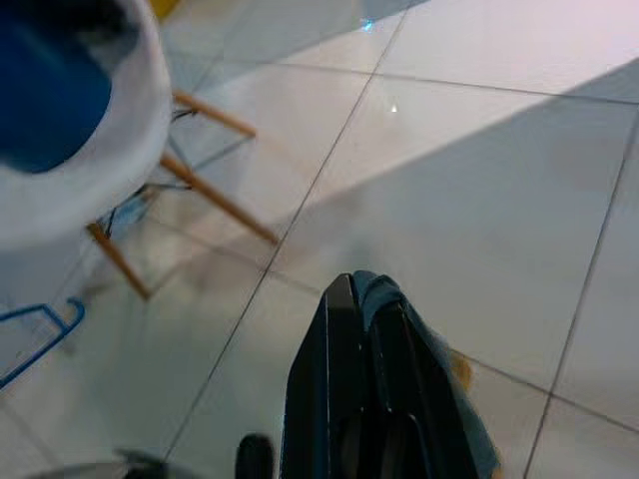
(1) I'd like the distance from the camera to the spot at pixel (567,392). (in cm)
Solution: The camera is 62.1 centimetres from the spot at pixel (567,392).
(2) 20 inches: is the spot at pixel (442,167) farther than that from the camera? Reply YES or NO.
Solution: YES
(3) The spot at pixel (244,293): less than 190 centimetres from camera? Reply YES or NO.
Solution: YES
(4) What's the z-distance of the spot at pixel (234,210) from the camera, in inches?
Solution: 33.3 inches.
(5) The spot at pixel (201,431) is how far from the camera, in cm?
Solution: Around 81.8 centimetres.
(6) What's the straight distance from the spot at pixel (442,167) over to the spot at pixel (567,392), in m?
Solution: ~0.469 metres
